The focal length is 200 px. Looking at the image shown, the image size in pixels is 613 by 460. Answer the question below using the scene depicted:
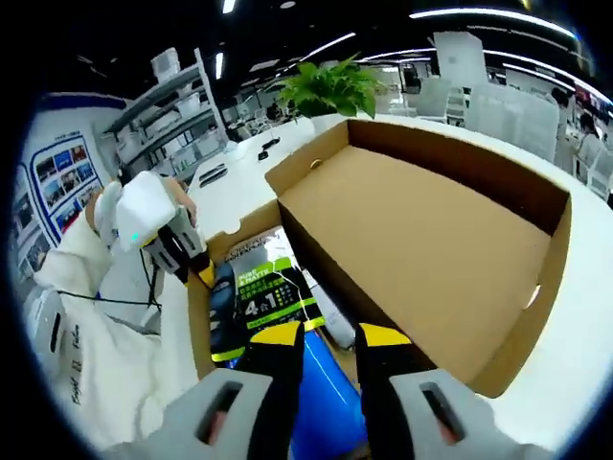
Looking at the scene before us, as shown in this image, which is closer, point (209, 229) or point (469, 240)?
point (469, 240)

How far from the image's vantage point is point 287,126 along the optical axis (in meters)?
1.408

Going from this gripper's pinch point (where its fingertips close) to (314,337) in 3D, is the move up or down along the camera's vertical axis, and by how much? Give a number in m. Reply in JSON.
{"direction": "down", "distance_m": 0.034}

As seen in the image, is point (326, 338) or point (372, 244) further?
point (326, 338)

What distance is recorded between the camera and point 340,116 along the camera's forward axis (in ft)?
1.892

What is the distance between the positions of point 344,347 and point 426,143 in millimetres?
224

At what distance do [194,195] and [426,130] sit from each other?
0.905m

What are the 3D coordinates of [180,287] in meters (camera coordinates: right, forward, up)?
(-0.294, 0.330, -0.112)

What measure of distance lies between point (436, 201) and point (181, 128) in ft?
9.071

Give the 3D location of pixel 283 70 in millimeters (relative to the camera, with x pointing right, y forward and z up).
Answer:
(-1051, 3951, 4294)

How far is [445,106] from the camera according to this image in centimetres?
114.4

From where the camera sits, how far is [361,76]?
49.1 centimetres

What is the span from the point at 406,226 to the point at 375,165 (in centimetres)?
10.7

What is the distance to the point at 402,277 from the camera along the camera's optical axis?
0.436 feet

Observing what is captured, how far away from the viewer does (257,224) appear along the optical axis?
27.7 centimetres

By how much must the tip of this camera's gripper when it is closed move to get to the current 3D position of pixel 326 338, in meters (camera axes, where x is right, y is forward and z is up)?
(-0.008, 0.060, -0.052)

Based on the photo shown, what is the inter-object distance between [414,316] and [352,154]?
22.9 centimetres

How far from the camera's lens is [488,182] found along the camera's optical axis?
13.6 centimetres

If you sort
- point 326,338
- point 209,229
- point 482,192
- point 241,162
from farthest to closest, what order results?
1. point 241,162
2. point 209,229
3. point 326,338
4. point 482,192

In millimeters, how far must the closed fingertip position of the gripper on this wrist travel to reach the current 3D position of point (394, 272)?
50

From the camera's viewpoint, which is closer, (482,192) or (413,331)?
(413,331)

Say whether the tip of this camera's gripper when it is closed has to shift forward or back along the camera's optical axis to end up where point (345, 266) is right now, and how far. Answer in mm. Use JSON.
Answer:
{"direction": "forward", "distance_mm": 32}

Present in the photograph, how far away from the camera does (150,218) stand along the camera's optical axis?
0.139m

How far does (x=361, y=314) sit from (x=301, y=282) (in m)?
0.068

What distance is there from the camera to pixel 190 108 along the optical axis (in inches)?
63.36

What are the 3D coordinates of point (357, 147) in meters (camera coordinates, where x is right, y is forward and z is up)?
(0.053, 0.285, 0.132)

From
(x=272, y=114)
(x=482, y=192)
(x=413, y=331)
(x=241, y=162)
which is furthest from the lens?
(x=272, y=114)
